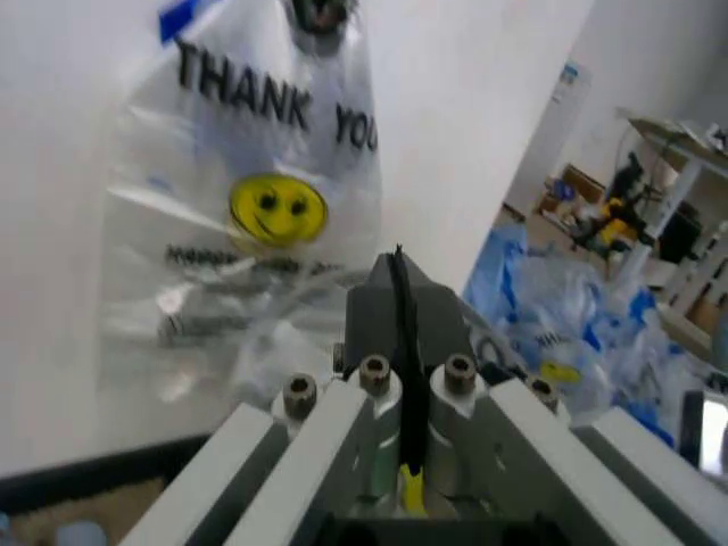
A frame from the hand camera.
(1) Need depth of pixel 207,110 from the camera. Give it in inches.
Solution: 13.6
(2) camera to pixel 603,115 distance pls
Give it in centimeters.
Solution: 329.4
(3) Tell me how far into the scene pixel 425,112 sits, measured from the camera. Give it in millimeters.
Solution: 527
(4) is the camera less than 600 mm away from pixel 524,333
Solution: No
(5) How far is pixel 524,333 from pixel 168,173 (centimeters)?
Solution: 85.0
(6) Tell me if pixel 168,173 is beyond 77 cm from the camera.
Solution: No
